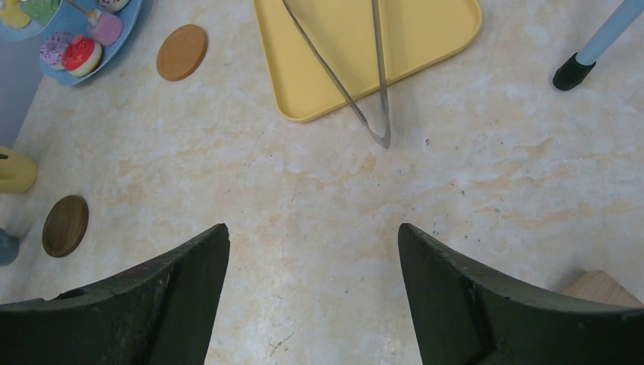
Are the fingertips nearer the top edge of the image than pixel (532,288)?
yes

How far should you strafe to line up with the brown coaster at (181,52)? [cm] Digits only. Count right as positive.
-19.7

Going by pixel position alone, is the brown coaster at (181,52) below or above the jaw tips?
above

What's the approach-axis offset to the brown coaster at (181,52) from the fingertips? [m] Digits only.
0.367

